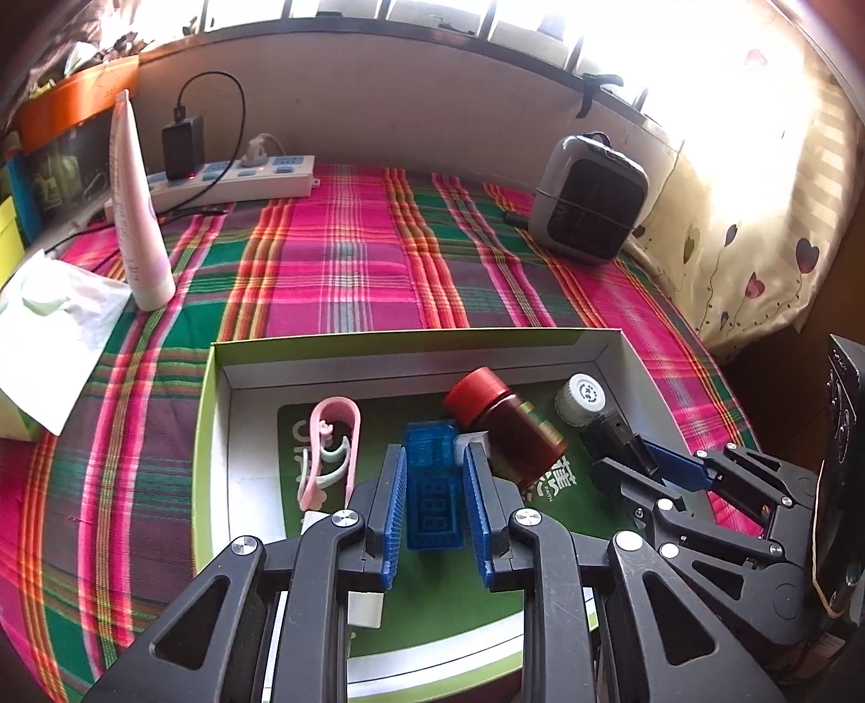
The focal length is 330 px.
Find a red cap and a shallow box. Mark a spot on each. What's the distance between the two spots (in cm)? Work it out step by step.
Red cap: at (478, 395), depth ≈ 14.8 cm
Shallow box: at (411, 346), depth ≈ 15.9 cm
Offset in the image plane ≈ 3.8 cm
Depth offset = 15.9 − 14.8 = 1.1 cm
Total distance = √(offset in the image plane² + depth offset²) = √(3.8² + 1.1²) = 4.0 cm
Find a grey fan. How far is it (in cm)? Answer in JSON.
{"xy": [590, 200], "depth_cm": 27.8}
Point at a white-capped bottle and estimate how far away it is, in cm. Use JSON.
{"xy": [581, 398], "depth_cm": 17.3}
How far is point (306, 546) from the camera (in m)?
0.07
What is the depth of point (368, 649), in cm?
9.2
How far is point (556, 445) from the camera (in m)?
0.13
